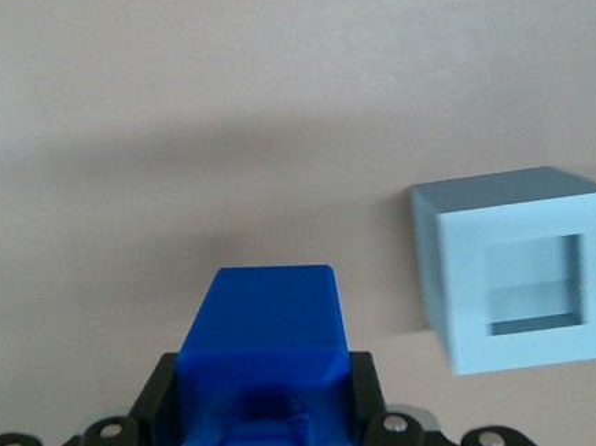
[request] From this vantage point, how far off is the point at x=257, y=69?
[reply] 0.325 metres
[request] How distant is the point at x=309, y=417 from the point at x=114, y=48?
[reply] 0.269 metres
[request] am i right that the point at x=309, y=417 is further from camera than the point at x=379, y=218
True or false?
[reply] false
